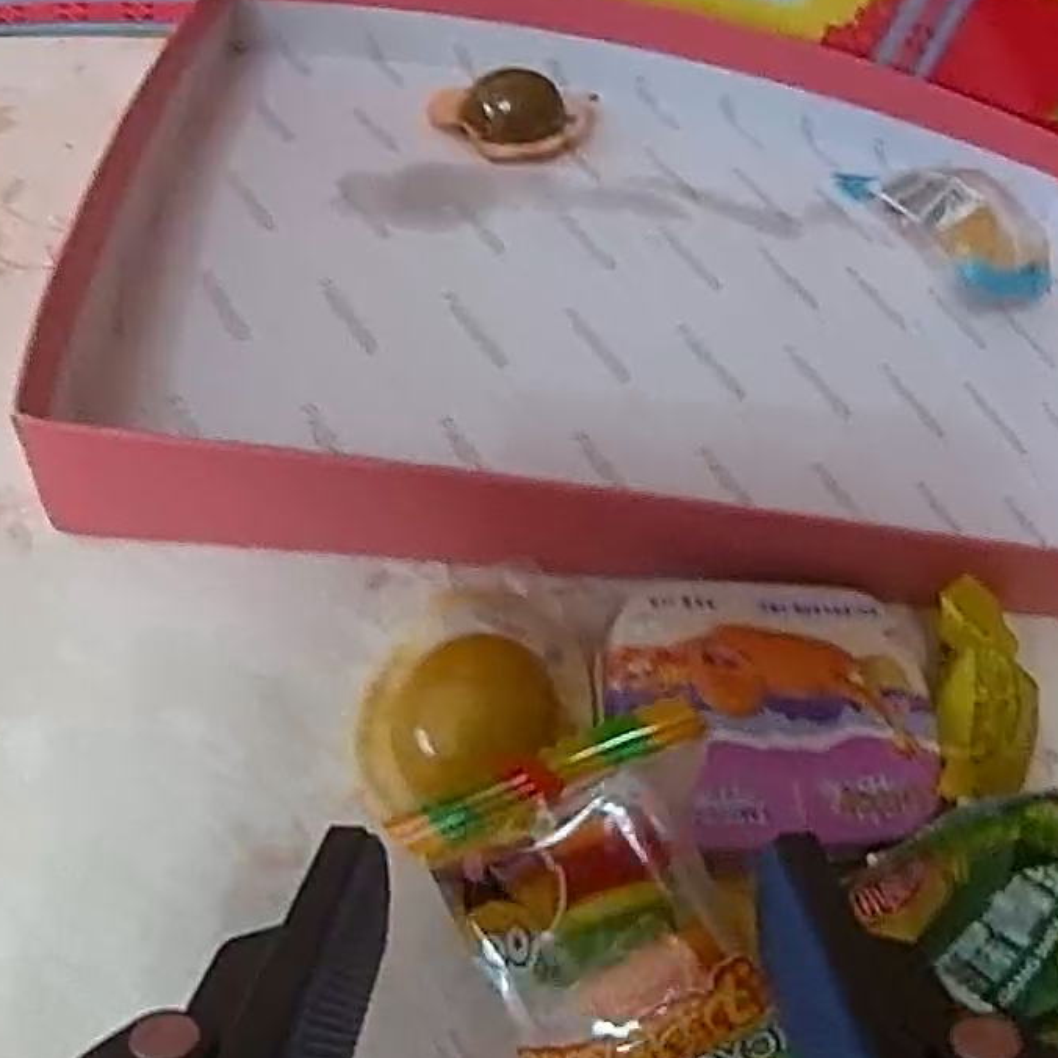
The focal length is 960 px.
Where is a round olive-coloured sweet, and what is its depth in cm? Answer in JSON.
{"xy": [478, 700], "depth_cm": 14.5}
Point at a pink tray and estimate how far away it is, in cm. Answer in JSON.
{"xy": [312, 326], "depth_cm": 18.9}
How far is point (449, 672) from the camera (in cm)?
14.9
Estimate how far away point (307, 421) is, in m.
0.18
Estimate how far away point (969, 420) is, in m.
0.23
